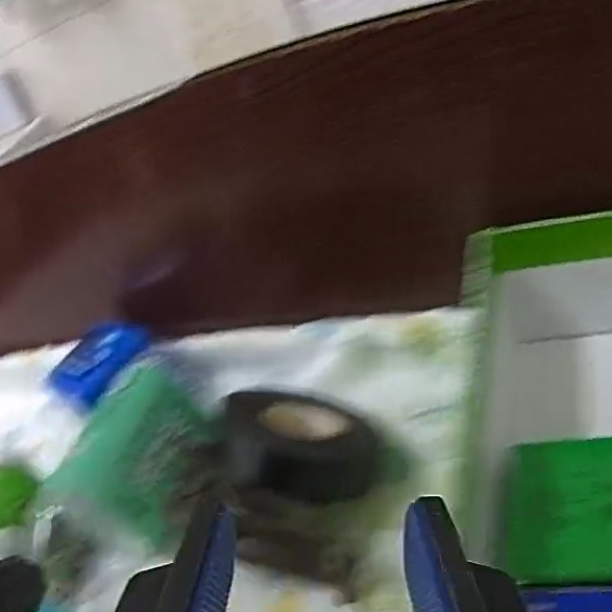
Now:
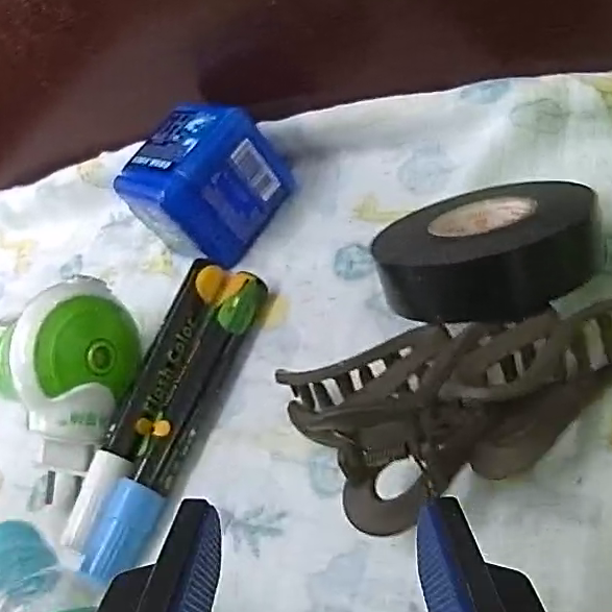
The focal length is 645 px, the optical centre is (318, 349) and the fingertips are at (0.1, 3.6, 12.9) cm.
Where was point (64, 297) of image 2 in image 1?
[2, 460]
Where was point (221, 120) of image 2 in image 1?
[134, 335]
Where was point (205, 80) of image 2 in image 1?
[129, 296]
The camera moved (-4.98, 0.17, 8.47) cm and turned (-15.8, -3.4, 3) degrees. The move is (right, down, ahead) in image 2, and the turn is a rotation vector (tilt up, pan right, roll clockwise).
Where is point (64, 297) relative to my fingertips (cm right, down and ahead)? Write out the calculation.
In image 1: (2, 460)
Lens distortion: too large to triangulate
Estimated depth: about 23.8 cm
Right of the camera: about -10.0 cm
Down from the camera: about -2.1 cm
Offset = (right, down, depth) - fingertips = (-10.0, -2.1, 23.8) - (0.1, 3.6, 12.9) = (-10.1, -5.7, 10.9) cm
Would closing now pinch that exact spot? no
